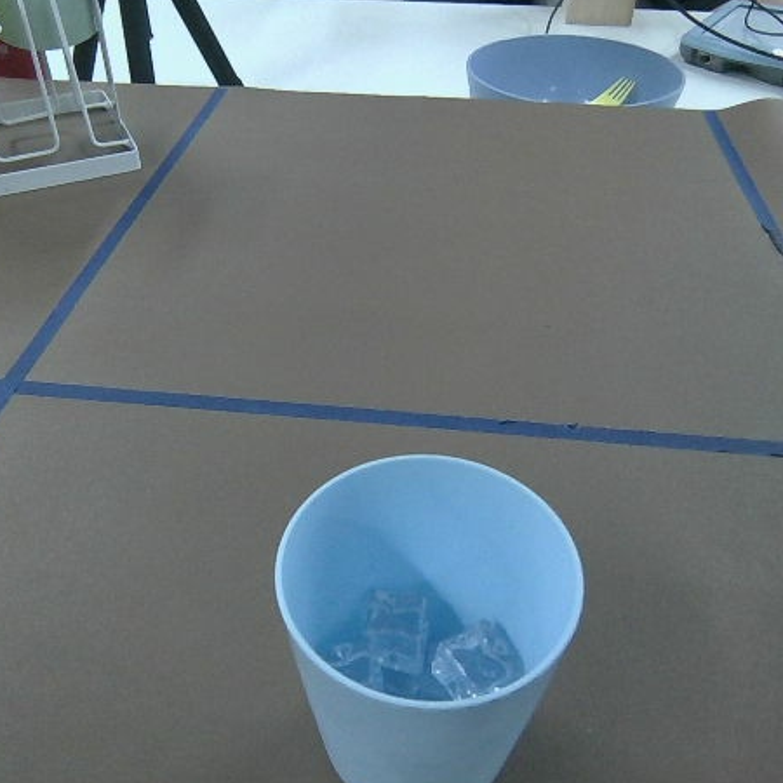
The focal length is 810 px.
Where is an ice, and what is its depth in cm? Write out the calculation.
Position in the image: (477, 662)
Opposite edges: (440, 681), (510, 643)
Apparent size = sqrt((510 - 440)^2 + (681 - 643)^2) = 80 px
True size ≈ 2.4 cm
Distance from the camera = focal length * true size / apparent size = 810 * 2.4 / 80 = 24.3 cm
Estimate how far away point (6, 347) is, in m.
0.413
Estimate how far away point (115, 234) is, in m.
0.500
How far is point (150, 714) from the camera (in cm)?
26.4
